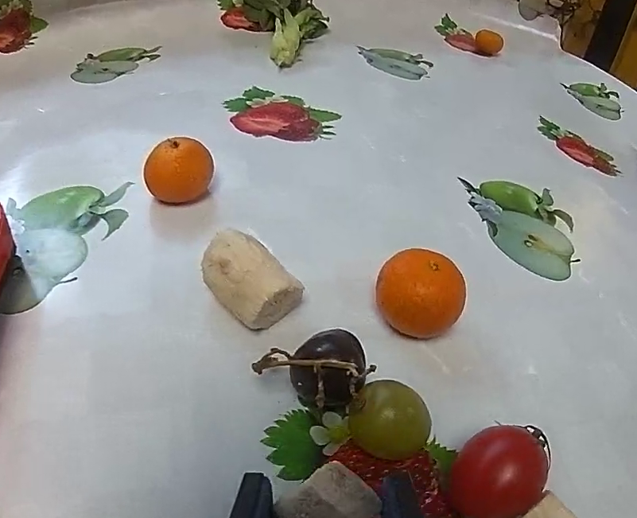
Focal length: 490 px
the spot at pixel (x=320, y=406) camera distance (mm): 163
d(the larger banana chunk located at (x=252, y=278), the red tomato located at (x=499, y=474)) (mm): 109
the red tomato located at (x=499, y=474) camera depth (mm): 130
